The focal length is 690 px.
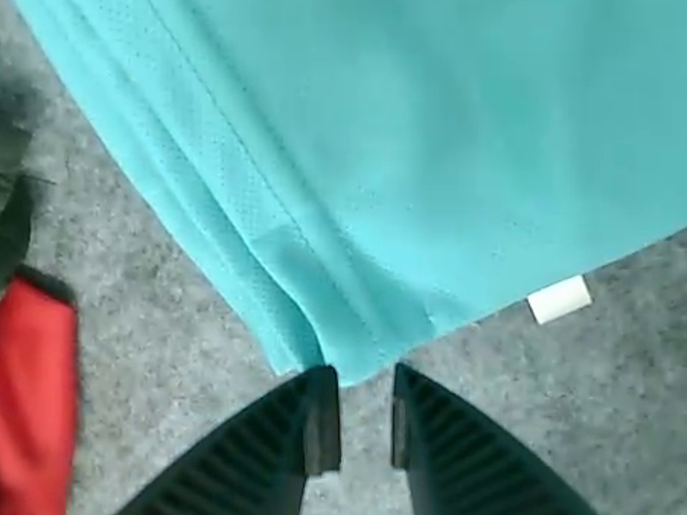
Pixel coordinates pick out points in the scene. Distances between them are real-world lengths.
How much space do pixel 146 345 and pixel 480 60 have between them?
0.099 meters

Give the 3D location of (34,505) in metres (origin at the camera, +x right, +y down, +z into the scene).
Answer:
(-0.069, 0.055, 0.158)

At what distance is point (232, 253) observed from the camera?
0.499 ft

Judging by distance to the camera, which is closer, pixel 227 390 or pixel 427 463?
pixel 427 463

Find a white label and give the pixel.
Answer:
(559, 299)

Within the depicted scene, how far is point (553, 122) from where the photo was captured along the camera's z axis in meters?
0.149

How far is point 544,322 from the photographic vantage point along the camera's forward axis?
0.168 m

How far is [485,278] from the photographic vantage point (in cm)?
15.9

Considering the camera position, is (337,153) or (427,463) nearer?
(427,463)

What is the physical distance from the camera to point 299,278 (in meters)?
0.152

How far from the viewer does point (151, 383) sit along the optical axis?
0.170 m

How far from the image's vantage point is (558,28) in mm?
143

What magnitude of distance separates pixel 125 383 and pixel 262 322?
4.0cm

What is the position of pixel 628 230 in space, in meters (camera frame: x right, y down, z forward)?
(0.065, -0.006, 0.156)

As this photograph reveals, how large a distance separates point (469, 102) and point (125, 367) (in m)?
0.101

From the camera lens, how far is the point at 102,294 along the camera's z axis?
0.159 m

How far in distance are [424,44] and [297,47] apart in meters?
0.026
